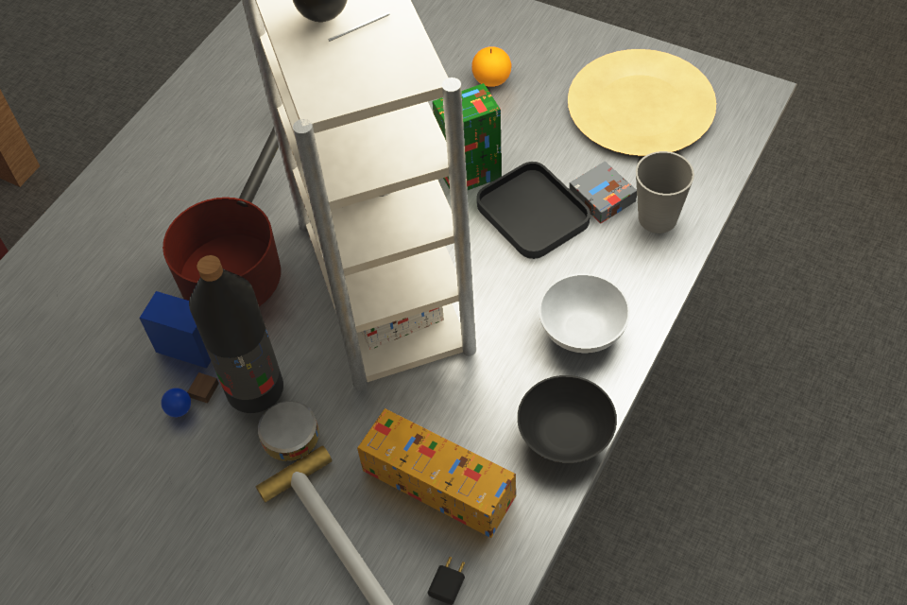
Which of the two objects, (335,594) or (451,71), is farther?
(451,71)

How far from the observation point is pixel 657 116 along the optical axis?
6.573ft

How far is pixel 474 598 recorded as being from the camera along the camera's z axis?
1.530 m

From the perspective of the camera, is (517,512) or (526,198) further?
(526,198)

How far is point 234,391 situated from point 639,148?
797mm

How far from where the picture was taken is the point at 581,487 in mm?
1614

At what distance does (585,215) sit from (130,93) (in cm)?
185.9

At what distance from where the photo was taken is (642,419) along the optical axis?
2.607 m

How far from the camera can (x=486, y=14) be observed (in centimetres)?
217.9

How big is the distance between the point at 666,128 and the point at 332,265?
78.3cm

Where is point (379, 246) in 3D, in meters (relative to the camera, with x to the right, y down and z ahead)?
(-0.098, -0.074, 1.512)

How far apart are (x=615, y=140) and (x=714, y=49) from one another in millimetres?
1454

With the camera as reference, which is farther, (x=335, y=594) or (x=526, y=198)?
(x=526, y=198)

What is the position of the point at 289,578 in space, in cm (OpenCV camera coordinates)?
(-22.2, 37.4, 155.9)

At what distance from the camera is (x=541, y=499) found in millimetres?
1606

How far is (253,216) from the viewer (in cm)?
184.1

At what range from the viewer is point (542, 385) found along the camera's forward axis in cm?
166.9
